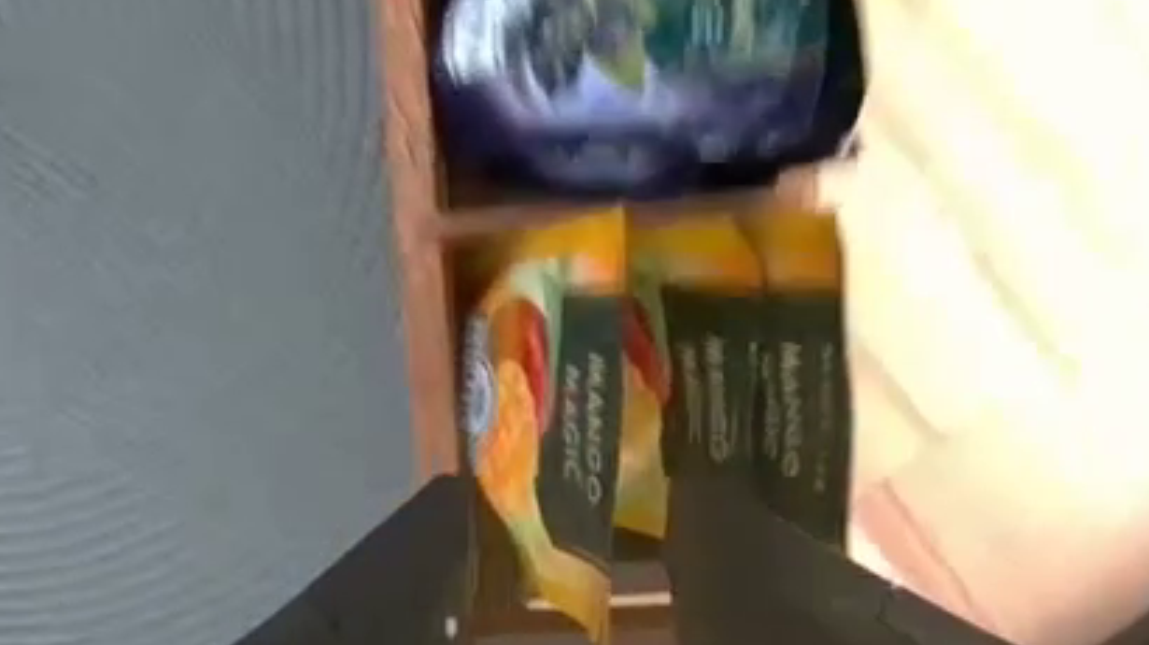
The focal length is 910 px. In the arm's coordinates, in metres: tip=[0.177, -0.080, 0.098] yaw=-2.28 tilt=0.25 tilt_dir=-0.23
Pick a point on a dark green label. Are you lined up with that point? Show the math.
Dark green label: pixel (575, 466)
Spot straight below the gripper: (584, 451)
Offset right in the image ≈ -0.002 m
Offset up in the image ≈ -0.003 m
Image right, in the arm's axes = (cos(yaw), sin(yaw)) = (cos(-2.28), sin(-2.28)) = (-0.651, -0.759)
Image up, in the arm's axes = (-sin(yaw), cos(yaw)) = (0.759, -0.651)
Move = offset right * image right + offset up * image up = -0.002 * (-0.651, -0.759) + (-0.003) * (0.759, -0.651) = (-0.001, 0.003) m
Goal = tip + move = (0.177, -0.080) + (-0.001, 0.003) = (0.176, -0.077) m
Distance to move = sqrt((-0.001)^2 + 0.003^2) = 0.003 m
Lined up (within 0.02 m)? 0.003 < 0.02, so yes
